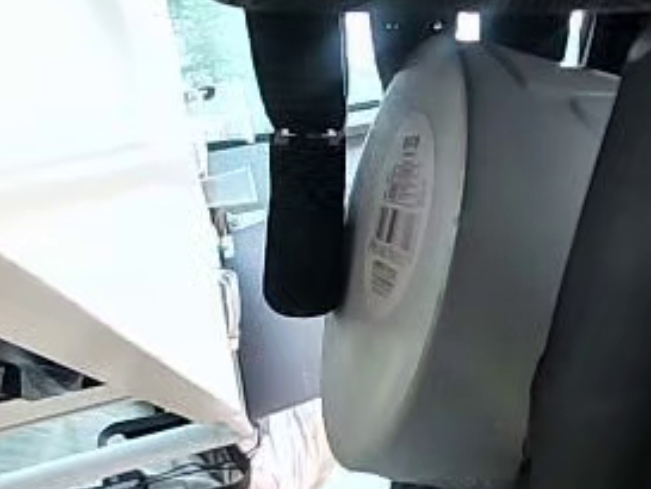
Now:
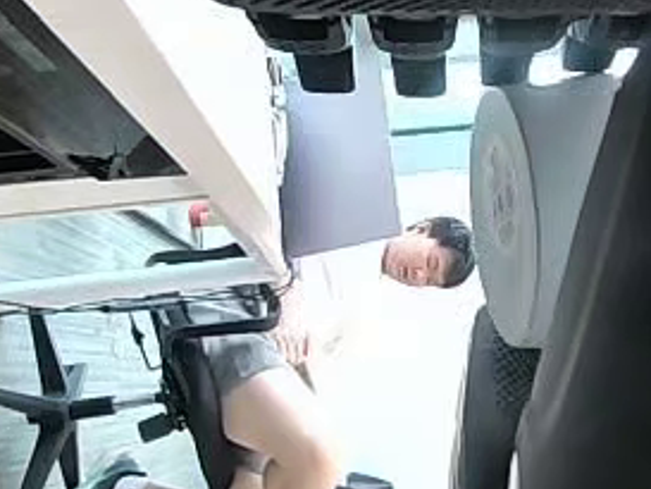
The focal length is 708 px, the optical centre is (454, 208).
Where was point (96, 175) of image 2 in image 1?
[17, 397]
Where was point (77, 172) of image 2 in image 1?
out of view
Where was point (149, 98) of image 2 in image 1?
[68, 347]
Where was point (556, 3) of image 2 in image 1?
on the gripper
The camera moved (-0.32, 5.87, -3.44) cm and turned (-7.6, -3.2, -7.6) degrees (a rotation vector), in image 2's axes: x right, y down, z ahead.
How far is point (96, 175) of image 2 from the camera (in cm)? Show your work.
Same point in image 1: (17, 397)
Lens distortion: small
Without the rotation = (17, 397) rotated by (7.6, 3.2, 7.6) degrees = (64, 242)
Disparity in y = 242 - 175 = 67 px
Pixels from centre = 242 - 208 = 34 px
Depth = (focal length * move down - pixels from centre * move ahead) / disparity = (708 * 5.87 - 34 * (-3.44)) / 67 = (4155.96 - (-116.96)) / 67 = 4272.92 / 67 = 63.8 cm
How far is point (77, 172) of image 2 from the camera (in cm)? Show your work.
Same point in image 1: out of view, so can't triangulate
Depth by eye ~ 62.5 cm
